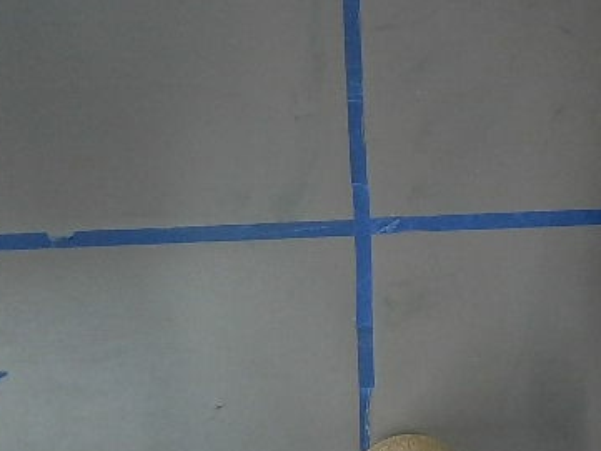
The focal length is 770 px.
Query: From pixel (585, 423), how far is pixel (107, 133) in inches?
Result: My estimate is 13.8in.
Query: How far is pixel (107, 133) from me, looking through this camera in inches?
Result: Depth: 18.9in.
Query: Estimate how far from the lens pixel (455, 277) is. Use inches.
Result: Pixel (455, 277) sits about 18.7in away.
Query: So is pixel (585, 423) further from the camera than 12in, would you say? Write 1 for yes and 0 for no.
Result: 1
Query: Please tell me the depth of pixel (135, 436) as seen from the camera. Use inches.
Result: Around 19.5in.
Query: Depth reading at pixel (265, 123) in inches?
Result: Roughly 18.6in.
Query: Give the 3D distance separating pixel (455, 277) and pixel (5, 227). Use inches.
Result: 10.9in or so.
